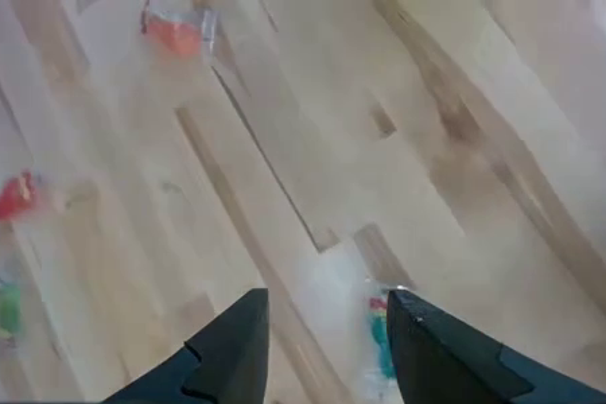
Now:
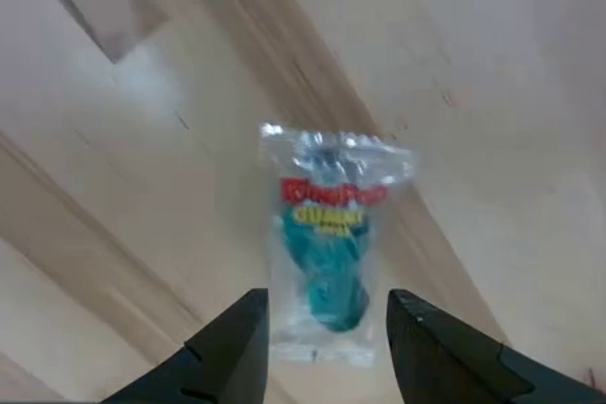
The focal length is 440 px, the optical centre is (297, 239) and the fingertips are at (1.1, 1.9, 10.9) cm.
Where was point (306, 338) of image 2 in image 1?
[377, 384]
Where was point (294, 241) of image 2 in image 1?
[375, 326]
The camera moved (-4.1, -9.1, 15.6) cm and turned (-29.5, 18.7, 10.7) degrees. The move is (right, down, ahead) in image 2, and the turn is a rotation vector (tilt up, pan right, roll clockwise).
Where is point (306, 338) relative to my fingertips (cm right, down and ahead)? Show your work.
Match in image 1: (377, 384)
Lens distortion: small
With the camera's turn undone = (377, 384) rotated by (29.5, -18.7, -10.7) degrees = (233, 147)
Shift in y = 147 - 338 = -191 px
Pixels from centre = 147 - 239 = -92 px
Depth = (focal length * move down - pixels from centre * move ahead) / shift = (440 * (-9.1) - (-92) * 15.6) / (-191) = (-4004 - (-1435.2)) / (-191) = -2568.8 / (-191) = 13.4 cm
Right of the camera = (x - centre x) * depth / focal length = (306 - 297) * 13.4 / 440 = 0.3 cm
Down from the camera = (y - centre y) * depth / focal length = (338 - 239) * 13.4 / 440 = 3.0 cm
From the fingertips = (right, down, depth) - fingertips = (0.3, 3.0, 13.4) - (1.1, 1.9, 10.9) = (-0.8, 1.1, 2.5) cm
Between the fingers? no
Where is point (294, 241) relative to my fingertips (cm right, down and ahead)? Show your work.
Match in image 1: (375, 326)
Lens distortion: small
With the camera's turn undone = (375, 326) rotated by (29.5, -18.7, -10.7) degrees = (221, 90)
Shift in y = 90 - 241 = -151 px
Pixels from centre = 90 - 239 = -149 px
Depth = (focal length * move down - pixels from centre * move ahead) / shift = (440 * (-9.1) - (-149) * 15.6) / (-151) = (-4004 - (-2324.4)) / (-151) = -1679.6 / (-151) = 11.1 cm
Right of the camera = (x - centre x) * depth / focal length = (294 - 297) * 11.1 / 440 = -0.1 cm
Down from the camera = (y - centre y) * depth / focal length = (241 - 239) * 11.1 / 440 = 0.1 cm
From the fingertips = (right, down, depth) - fingertips = (-0.1, 0.1, 11.1) - (1.1, 1.9, 10.9) = (-1.2, -1.8, 0.2) cm
Between the fingers? maybe
